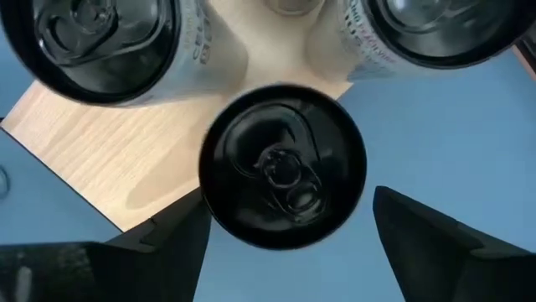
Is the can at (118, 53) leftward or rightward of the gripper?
left
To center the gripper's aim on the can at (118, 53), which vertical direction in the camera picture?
up
